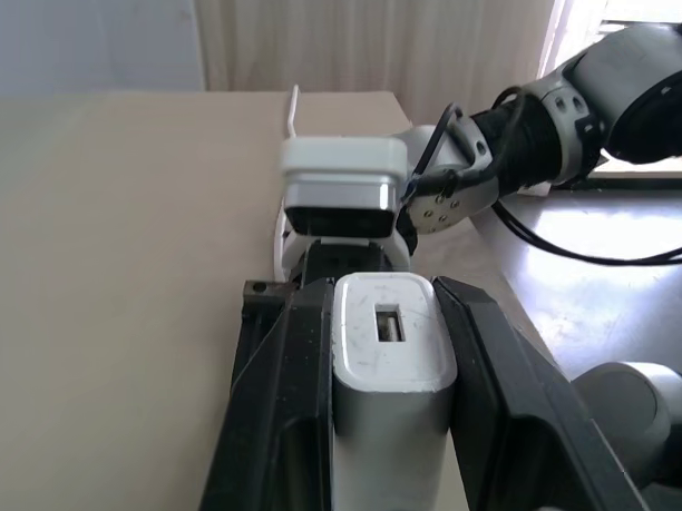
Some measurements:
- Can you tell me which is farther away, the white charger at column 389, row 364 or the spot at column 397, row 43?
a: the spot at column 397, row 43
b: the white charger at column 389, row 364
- a
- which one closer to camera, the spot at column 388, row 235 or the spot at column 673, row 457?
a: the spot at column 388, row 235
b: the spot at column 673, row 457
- a
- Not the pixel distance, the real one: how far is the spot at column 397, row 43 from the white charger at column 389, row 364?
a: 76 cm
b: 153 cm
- b
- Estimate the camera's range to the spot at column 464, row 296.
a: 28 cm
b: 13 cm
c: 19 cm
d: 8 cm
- d
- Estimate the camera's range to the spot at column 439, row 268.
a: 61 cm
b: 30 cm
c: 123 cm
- b
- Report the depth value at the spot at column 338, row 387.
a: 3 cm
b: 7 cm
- b
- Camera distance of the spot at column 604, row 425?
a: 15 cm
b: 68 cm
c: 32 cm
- c
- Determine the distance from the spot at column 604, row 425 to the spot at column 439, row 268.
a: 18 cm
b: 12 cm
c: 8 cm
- a
